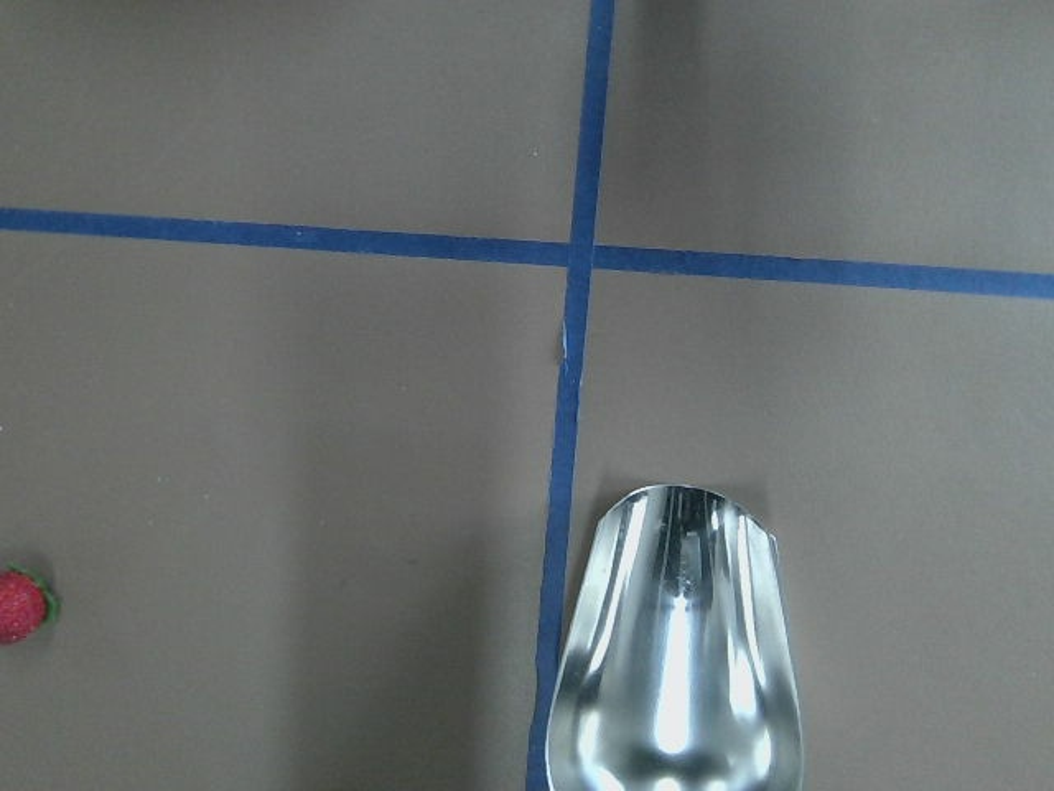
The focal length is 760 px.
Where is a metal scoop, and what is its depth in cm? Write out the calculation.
Location: (676, 699)
Endpoints: (568, 637), (786, 637)
Apparent size = 786 − 568 = 218 px
Real size ≈ 8.7 cm
Depth = focal length × real size ÷ apparent size = 760 × 8.7 ÷ 218 = 30.3 cm
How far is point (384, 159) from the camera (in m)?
0.328
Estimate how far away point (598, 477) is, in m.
0.327
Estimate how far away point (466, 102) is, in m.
0.324
